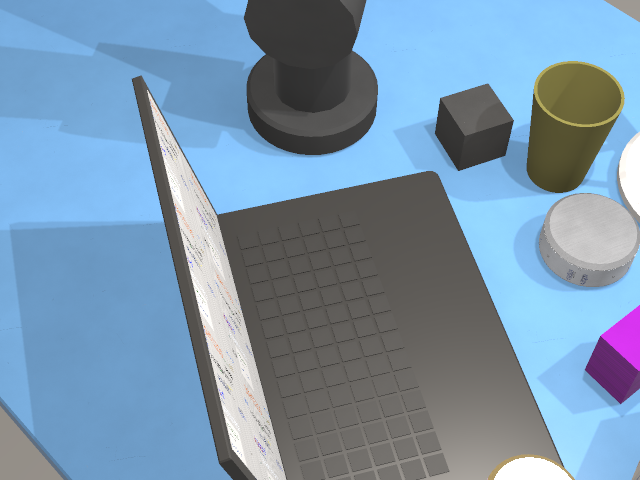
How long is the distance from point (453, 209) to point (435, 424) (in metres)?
0.228

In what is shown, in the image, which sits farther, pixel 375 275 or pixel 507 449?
pixel 375 275

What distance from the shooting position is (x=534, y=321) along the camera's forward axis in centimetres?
89.8

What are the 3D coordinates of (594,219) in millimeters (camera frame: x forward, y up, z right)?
(919, 18, 245)

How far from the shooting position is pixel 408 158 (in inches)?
39.51

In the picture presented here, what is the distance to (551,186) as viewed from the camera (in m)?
0.973

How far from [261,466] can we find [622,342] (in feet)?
1.031

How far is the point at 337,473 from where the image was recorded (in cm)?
80.2

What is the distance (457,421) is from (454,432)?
0.033ft

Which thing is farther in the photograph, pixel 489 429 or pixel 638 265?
pixel 638 265

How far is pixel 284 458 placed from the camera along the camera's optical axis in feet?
2.656

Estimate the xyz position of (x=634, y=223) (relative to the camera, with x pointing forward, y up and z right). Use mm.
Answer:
(917, 15, 280)

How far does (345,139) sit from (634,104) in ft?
0.993

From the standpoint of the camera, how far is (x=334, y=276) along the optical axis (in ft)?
2.982

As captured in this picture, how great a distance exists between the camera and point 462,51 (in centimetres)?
108.9

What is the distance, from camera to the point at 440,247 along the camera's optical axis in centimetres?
92.8

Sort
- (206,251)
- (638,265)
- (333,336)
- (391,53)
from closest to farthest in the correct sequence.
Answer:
1. (206,251)
2. (333,336)
3. (638,265)
4. (391,53)
